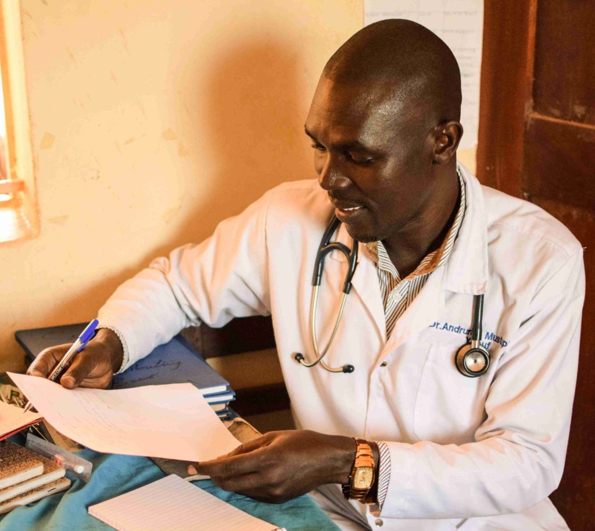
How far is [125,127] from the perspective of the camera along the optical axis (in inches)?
72.7

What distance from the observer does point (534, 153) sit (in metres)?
2.17

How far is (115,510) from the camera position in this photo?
1.17 m

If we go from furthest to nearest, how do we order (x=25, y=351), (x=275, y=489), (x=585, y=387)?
1. (x=585, y=387)
2. (x=25, y=351)
3. (x=275, y=489)

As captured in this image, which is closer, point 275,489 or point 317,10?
point 275,489

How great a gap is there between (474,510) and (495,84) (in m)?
1.30

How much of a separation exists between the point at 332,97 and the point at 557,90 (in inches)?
36.4

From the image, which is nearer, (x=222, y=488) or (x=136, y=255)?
(x=222, y=488)

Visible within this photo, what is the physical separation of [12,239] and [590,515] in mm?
1712

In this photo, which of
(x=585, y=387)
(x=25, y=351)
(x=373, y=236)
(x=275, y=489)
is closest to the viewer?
(x=275, y=489)

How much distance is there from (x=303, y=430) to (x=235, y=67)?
3.32 ft

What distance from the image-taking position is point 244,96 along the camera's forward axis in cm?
195

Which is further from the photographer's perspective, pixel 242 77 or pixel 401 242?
pixel 242 77

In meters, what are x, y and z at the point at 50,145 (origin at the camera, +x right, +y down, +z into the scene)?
(-0.57, -0.28, 1.79)

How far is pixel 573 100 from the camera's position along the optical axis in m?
2.03

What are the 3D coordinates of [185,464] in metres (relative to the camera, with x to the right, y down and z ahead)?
(-0.19, 0.34, 1.33)

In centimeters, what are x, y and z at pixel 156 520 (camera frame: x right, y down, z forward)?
(-21, 38, 115)

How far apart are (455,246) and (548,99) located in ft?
2.65

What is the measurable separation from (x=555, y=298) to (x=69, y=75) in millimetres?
1166

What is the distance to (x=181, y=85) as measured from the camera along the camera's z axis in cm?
188

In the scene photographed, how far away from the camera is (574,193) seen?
2.05 m

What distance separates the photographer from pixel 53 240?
1853 mm

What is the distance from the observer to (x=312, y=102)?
1479 mm
